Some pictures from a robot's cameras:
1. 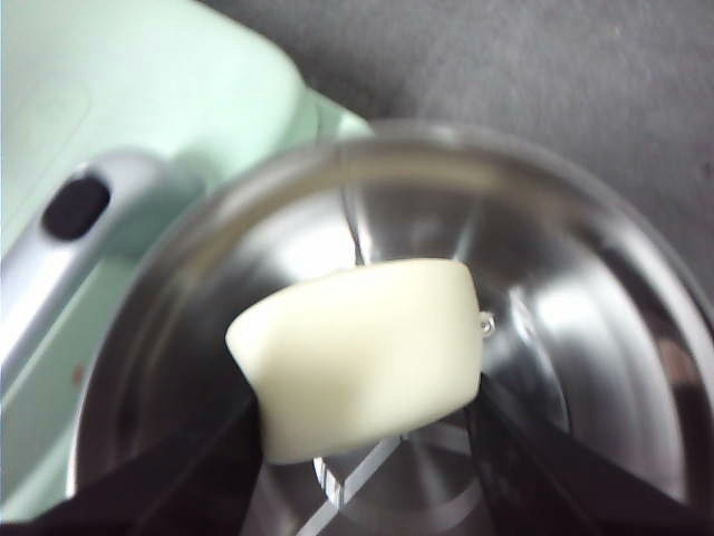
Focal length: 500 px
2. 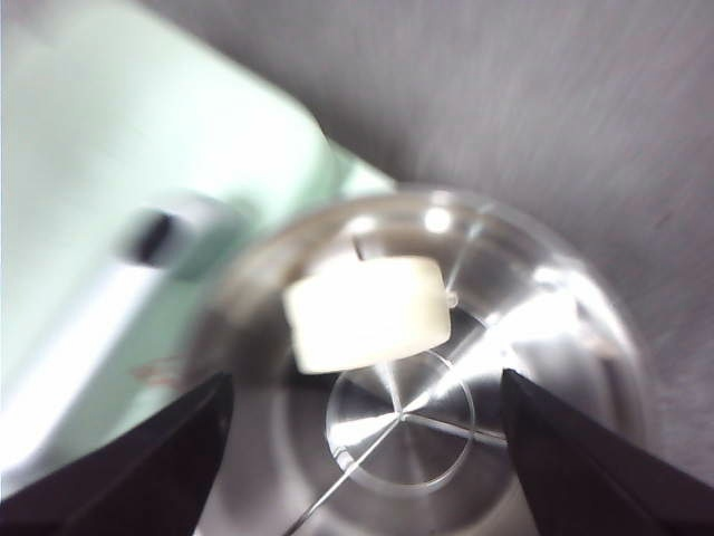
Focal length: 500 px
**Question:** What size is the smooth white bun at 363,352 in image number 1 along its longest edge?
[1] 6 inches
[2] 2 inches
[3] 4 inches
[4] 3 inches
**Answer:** [2] 2 inches

